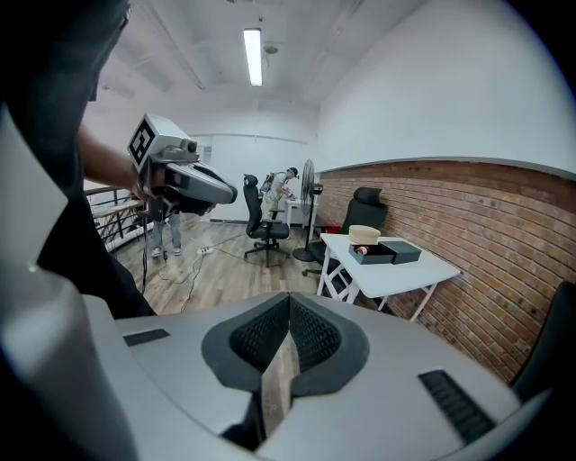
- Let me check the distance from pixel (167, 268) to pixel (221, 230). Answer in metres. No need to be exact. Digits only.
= 1.51
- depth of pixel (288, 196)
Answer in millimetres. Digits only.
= 2726
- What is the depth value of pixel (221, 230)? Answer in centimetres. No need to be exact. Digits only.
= 280
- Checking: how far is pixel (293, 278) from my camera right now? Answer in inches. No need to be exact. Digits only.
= 63
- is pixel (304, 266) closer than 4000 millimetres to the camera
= yes
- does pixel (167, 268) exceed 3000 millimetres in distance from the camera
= no
